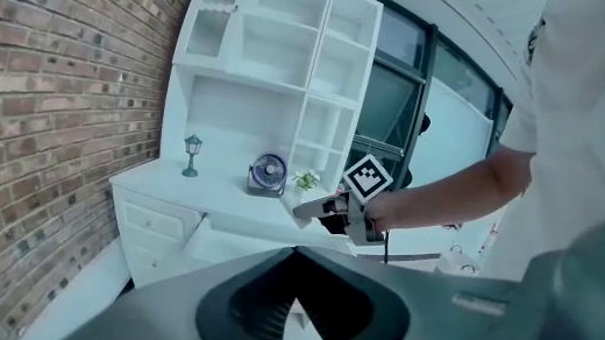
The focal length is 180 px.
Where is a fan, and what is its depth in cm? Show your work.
Position in the image: (267, 174)
Endpoints: (249, 172), (285, 176)
Apparent span = √((285 - 249)² + (176 - 172)²) = 36 px
Actual span ≈ 15.7 cm
Distance from the camera = focal length × actual span / apparent span = 180 × 15.7 / 36 = 78.5 cm
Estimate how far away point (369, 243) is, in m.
0.291
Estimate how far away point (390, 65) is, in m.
1.387
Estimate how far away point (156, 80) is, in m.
0.795
